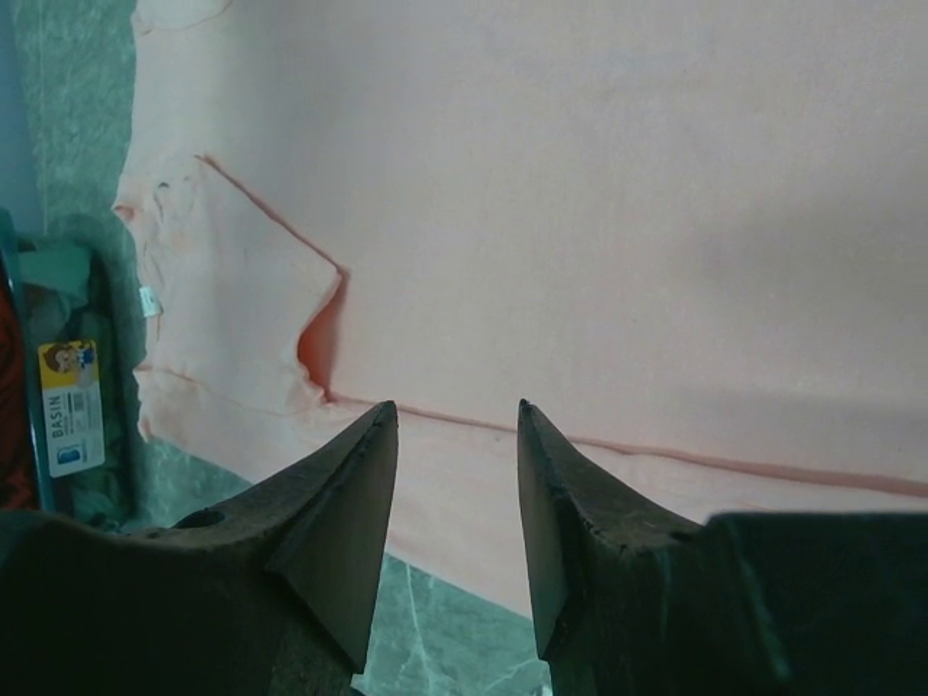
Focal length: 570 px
[INFO] gripper-closest of the pink cloth at (640,218) and the small white label at (150,300): the pink cloth
